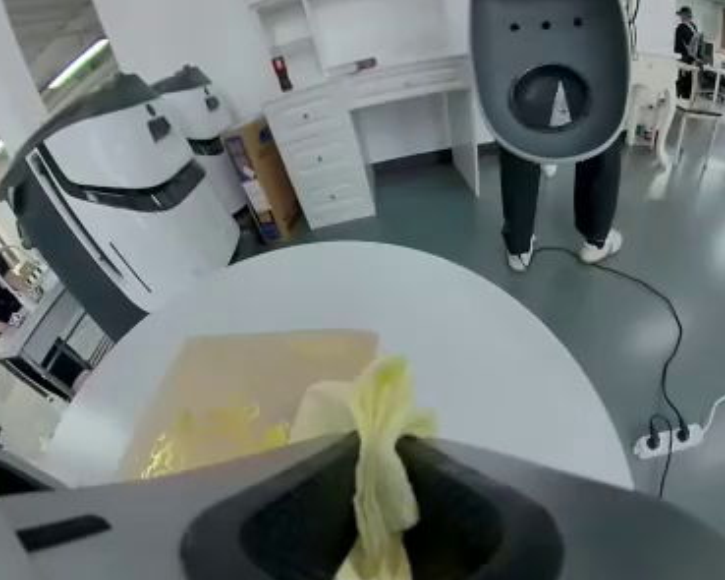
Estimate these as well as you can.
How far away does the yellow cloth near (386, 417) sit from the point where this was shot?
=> Roughly 9.7 cm from the viewpoint.
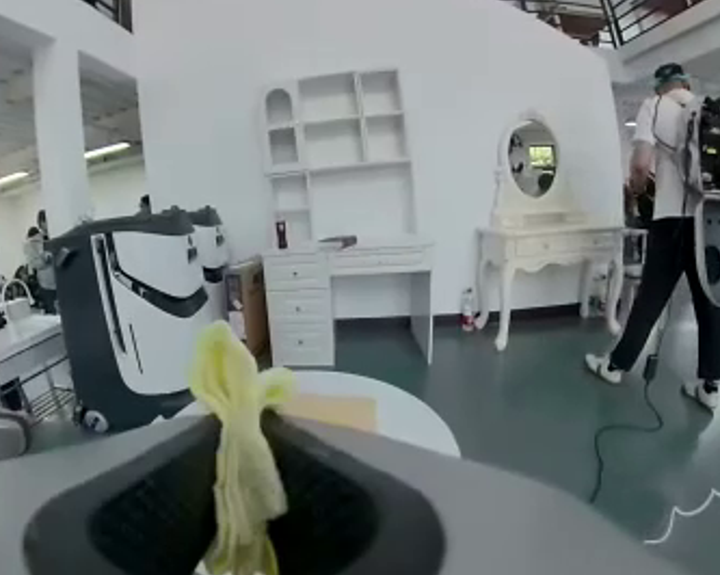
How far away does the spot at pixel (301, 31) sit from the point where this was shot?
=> Roughly 201.8 cm from the viewpoint.
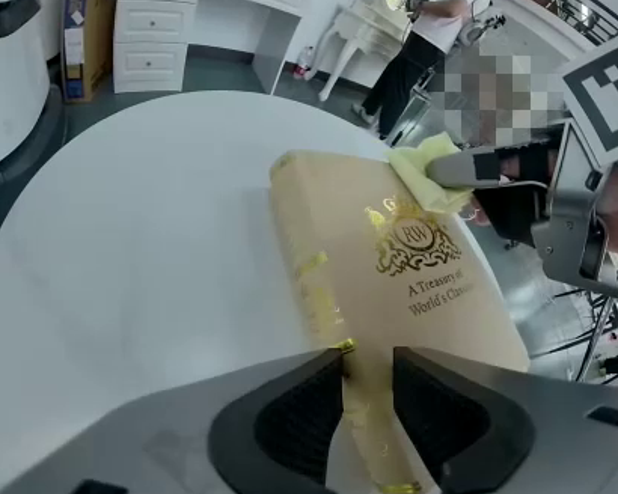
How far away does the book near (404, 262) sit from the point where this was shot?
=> Roughly 12.8 cm from the viewpoint.
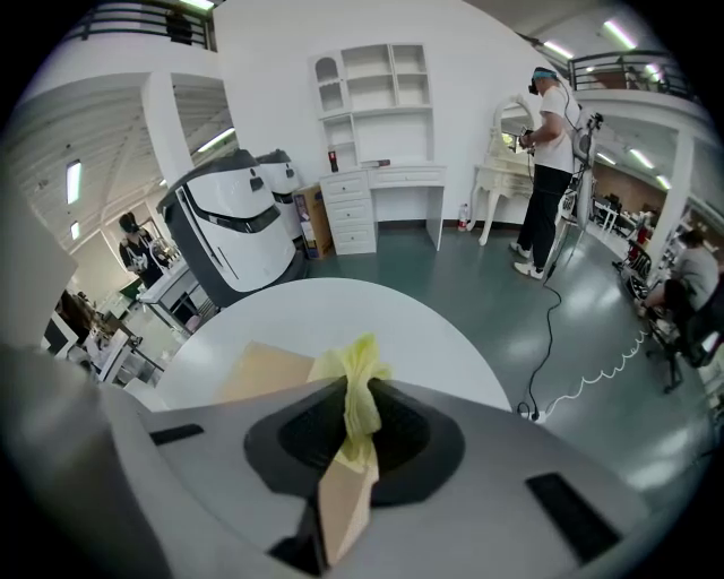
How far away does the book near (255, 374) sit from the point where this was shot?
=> Roughly 13.4 cm from the viewpoint.
